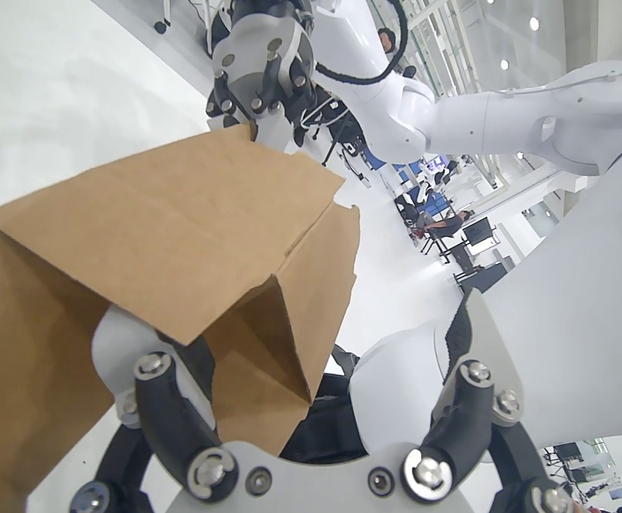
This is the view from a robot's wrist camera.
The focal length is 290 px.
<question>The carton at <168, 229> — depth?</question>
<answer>0.4 ft</answer>
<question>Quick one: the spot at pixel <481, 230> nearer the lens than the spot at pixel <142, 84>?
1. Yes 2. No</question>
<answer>2.</answer>
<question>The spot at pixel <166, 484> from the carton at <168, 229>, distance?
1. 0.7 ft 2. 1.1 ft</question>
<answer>1.</answer>
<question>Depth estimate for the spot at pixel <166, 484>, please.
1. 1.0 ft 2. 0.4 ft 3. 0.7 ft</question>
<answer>3.</answer>
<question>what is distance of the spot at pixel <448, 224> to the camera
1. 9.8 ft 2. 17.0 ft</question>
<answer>2.</answer>
